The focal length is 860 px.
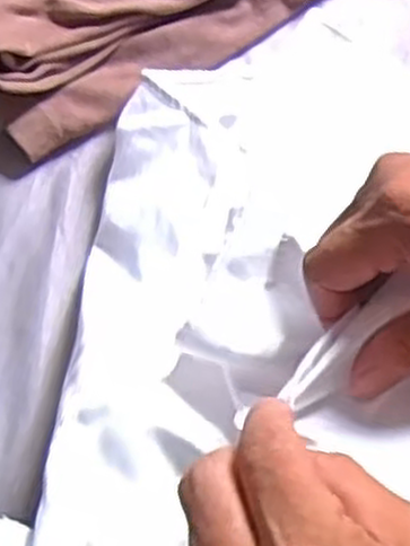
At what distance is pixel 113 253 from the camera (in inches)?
20.45

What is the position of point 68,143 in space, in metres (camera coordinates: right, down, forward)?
(-0.088, -0.083, 0.551)

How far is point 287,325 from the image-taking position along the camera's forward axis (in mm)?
415

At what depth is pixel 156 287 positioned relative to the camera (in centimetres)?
49.5

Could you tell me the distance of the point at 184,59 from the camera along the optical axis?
1.842 feet

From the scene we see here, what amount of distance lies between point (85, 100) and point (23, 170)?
0.060 meters

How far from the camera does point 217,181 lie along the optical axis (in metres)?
0.505

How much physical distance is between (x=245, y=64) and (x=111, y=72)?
0.297 ft

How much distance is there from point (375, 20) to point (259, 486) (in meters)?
0.397

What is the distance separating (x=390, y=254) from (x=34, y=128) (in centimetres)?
28.8

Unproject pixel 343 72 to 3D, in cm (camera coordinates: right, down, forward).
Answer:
(9.1, -13.0, 54.7)

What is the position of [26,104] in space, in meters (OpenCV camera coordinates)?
(-0.114, -0.108, 0.544)

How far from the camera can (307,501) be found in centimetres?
26.5

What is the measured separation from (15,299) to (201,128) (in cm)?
15.0

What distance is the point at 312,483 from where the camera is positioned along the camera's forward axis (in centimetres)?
26.9

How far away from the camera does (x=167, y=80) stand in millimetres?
561

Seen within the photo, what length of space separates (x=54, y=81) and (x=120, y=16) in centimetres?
6.1

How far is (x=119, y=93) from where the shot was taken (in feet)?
1.813
